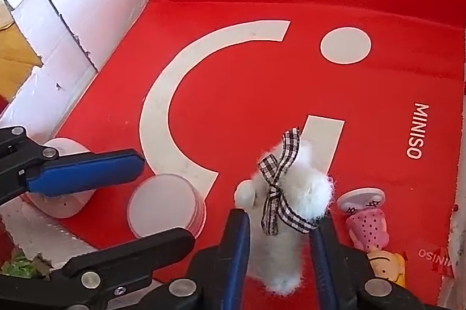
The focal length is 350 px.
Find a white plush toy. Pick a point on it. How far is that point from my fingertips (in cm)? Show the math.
Where the fingertips would meet: at (279, 227), depth ~ 12.9 cm
White plush toy: at (286, 195), depth ~ 11.3 cm
Ahead = object depth - fingertip depth = 11.3 - 12.9 = -1.6 cm
Right of the fingertips ~ 0.2 cm
Down from the fingertips ~ -1.6 cm
Distance = sqrt(ahead**2 + right**2 + down**2) = sqrt((-1.6)**2 + 0.2**2 + (-1.6)**2) = 2.3 cm
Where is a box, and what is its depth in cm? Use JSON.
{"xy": [176, 14], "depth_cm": 26.3}
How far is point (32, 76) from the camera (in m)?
0.19
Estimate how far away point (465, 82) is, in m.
0.18
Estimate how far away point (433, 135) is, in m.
0.17
